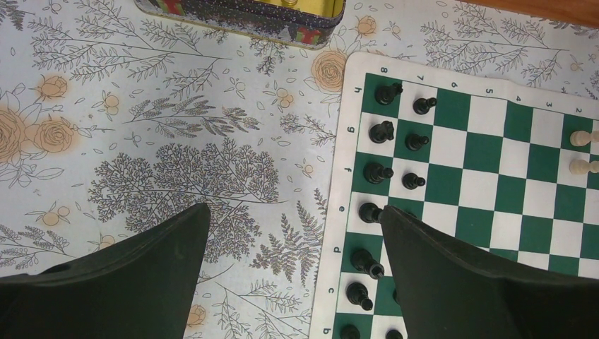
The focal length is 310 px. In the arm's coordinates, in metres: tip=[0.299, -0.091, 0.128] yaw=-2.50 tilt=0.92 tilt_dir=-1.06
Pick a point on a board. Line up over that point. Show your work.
Board: pixel (502, 197)
Where the gripper would land: (276, 198)
Gap right in the image ≈ 0.227 m
Gap up in the image ≈ -0.001 m
Image right, in the arm's axes = (cos(yaw), sin(yaw)) = (cos(-2.50), sin(-2.50)) = (-0.801, -0.598)
Image up, in the arm's axes = (-sin(yaw), cos(yaw)) = (0.598, -0.801)
Move = gap right × image right + gap up × image up = 0.227 × (-0.801, -0.598) + (-0.001) × (0.598, -0.801) = (-0.182, -0.135) m
New position = tip + move = (0.299, -0.091) + (-0.182, -0.135) = (0.117, -0.226) m
Length of the move = √((-0.182)² + (-0.135)²) = 0.227 m
Lined up already (within 0.02 m)? 0.227 ≥ 0.02, so no
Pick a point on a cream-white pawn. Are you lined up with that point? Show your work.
Cream-white pawn: pixel (580, 167)
Where the gripper would land: (276, 198)
Gap right in the image ≈ 0.309 m
Gap up in the image ≈ 0.030 m
Image right, in the arm's axes = (cos(yaw), sin(yaw)) = (cos(-2.50), sin(-2.50)) = (-0.801, -0.598)
Image up, in the arm's axes = (-sin(yaw), cos(yaw)) = (0.598, -0.801)
Move = gap right × image right + gap up × image up = 0.309 × (-0.801, -0.598) + 0.030 × (0.598, -0.801) = (-0.230, -0.209) m
New position = tip + move = (0.299, -0.091) + (-0.230, -0.209) = (0.069, -0.300) m
Length of the move = √((-0.230)² + (-0.209)²) = 0.311 m
Lined up (within 0.02 m)? 0.311 ≥ 0.02, so no
